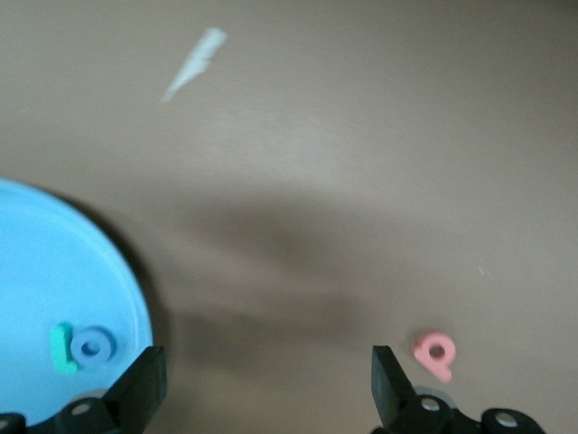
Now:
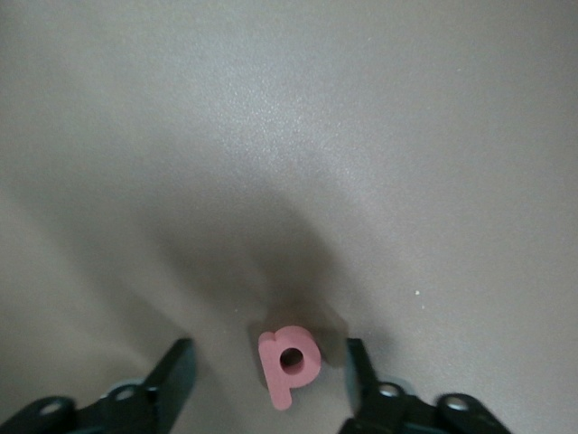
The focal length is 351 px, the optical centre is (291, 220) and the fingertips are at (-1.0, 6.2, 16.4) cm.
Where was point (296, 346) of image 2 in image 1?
[438, 344]
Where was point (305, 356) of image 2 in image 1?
[445, 349]
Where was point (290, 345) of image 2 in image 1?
[434, 344]
